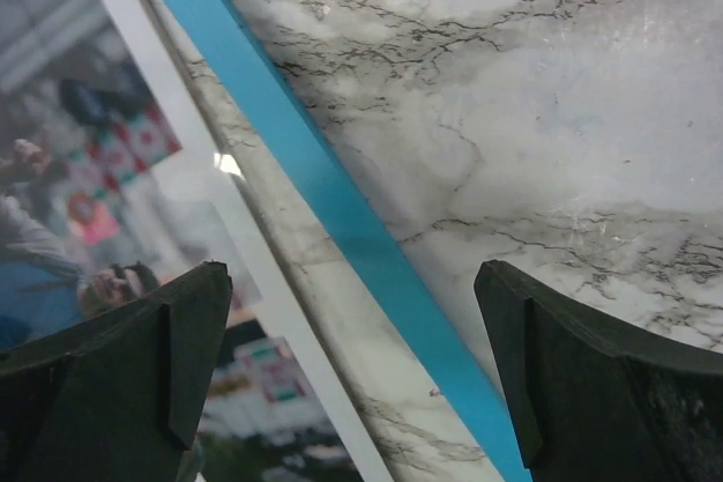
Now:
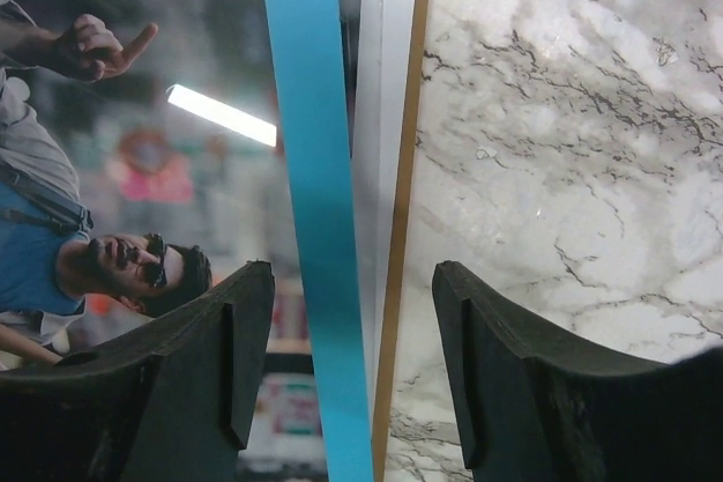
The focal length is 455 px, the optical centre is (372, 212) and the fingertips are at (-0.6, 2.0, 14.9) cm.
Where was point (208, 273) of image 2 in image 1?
[154, 279]
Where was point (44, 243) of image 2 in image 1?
[68, 296]
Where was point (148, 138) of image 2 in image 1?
[78, 198]
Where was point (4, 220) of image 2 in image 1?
[44, 289]
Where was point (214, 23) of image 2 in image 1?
[68, 108]
